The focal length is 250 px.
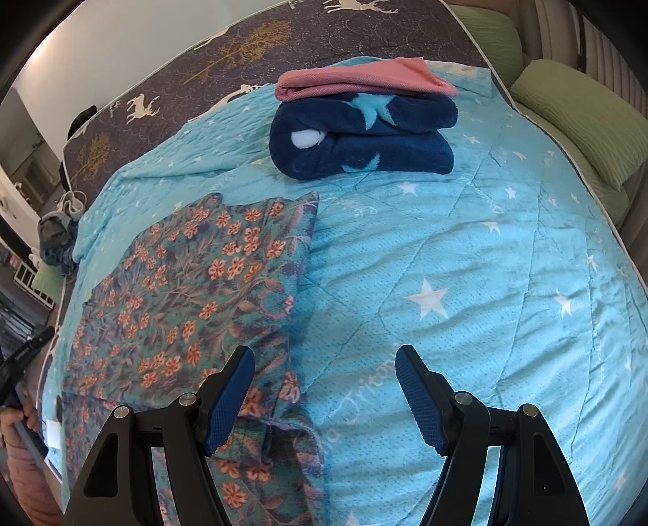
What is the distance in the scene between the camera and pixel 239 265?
204mm

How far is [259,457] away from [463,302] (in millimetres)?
159

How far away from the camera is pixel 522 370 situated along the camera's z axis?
0.392 ft

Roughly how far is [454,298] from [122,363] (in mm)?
312

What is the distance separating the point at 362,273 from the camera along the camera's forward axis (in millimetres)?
177

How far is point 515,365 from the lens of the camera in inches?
4.82

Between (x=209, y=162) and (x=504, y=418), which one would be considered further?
(x=209, y=162)

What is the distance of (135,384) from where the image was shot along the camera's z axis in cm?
15.8

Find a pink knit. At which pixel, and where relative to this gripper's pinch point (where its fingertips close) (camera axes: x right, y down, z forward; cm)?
(361, 79), offset (3.3, -23.3, 4.9)

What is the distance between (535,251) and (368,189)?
0.584 feet

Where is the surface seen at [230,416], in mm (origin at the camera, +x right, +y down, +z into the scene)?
(-35, 49, 78)

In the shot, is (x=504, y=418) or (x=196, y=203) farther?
(x=196, y=203)

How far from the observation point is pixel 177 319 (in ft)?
0.640

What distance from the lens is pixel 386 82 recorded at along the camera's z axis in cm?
17.8

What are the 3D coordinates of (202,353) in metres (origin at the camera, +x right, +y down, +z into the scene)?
(-0.087, 0.049, 0.158)

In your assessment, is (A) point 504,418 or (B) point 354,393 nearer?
(A) point 504,418

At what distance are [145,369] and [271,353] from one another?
142 millimetres

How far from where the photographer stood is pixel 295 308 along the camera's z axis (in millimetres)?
173
